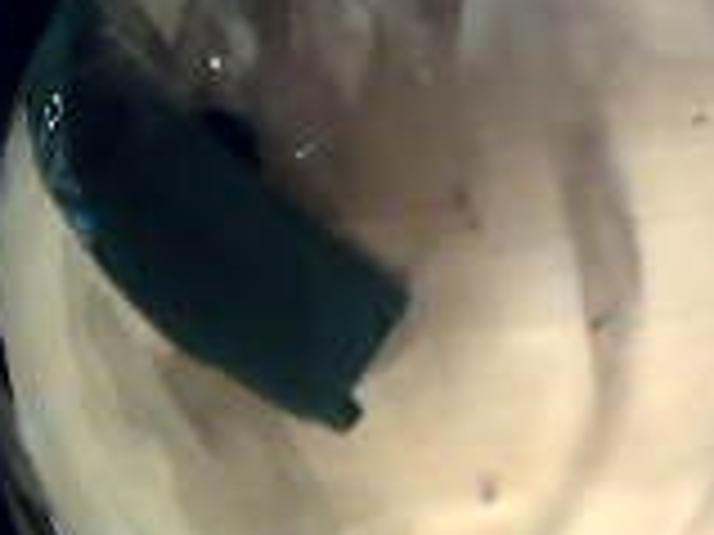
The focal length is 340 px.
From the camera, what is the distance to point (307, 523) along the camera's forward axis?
0.11 metres

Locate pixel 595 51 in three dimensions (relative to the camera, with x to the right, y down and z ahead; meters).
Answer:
(0.045, -0.053, 0.058)

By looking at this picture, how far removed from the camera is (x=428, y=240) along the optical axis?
7.7 cm

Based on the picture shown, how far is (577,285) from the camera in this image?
68mm

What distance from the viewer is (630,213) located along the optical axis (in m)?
0.06

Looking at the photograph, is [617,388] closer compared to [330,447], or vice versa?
[617,388]

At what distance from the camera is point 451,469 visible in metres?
0.09

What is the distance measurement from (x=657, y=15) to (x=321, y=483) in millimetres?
159

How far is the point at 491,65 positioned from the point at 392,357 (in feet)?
0.23

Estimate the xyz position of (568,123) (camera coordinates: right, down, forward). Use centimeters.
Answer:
(4.2, -3.4, 6.3)

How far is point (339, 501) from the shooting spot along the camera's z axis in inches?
3.95

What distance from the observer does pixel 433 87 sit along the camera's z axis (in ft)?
0.24

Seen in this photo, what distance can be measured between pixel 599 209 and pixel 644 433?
0.07m

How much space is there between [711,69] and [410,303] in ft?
0.33

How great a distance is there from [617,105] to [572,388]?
7.4 centimetres

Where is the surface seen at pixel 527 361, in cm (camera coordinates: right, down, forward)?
(3.9, 2.3, 7.4)

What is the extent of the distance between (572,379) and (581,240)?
37mm

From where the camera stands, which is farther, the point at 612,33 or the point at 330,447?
the point at 330,447

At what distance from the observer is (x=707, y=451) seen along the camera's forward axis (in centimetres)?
5.8

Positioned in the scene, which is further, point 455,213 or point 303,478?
point 303,478

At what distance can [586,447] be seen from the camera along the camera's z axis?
7.2 cm
